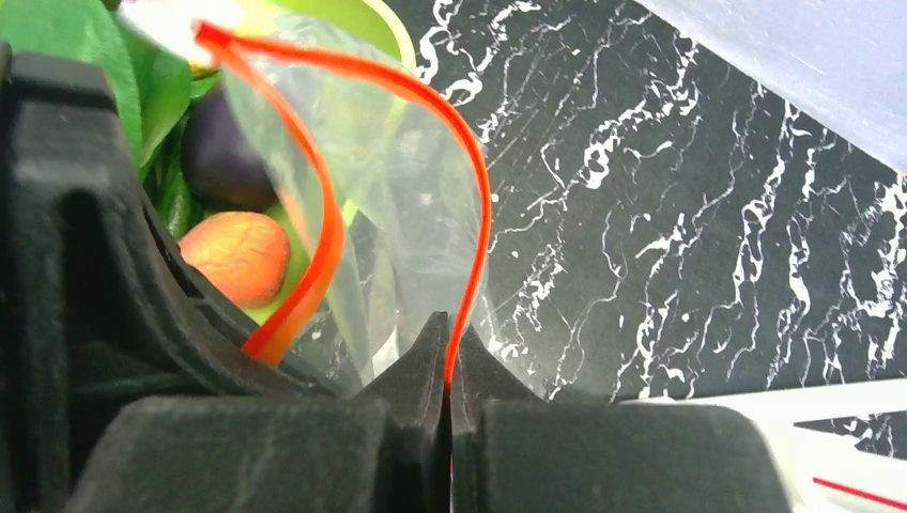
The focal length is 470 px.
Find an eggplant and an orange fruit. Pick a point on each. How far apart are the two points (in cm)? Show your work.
Eggplant: pixel (219, 160), depth ≈ 27.5 cm
Orange fruit: pixel (235, 257), depth ≈ 26.8 cm
Gap in the image plane ≈ 5.9 cm
Depth gap = 27.5 − 26.8 = 0.7 cm
Distance = √(gap in the image plane² + depth gap²) = √(5.9² + 0.7²) = 5.9 cm
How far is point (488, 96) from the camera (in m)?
0.39
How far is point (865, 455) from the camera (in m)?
0.18
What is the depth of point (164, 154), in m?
0.30
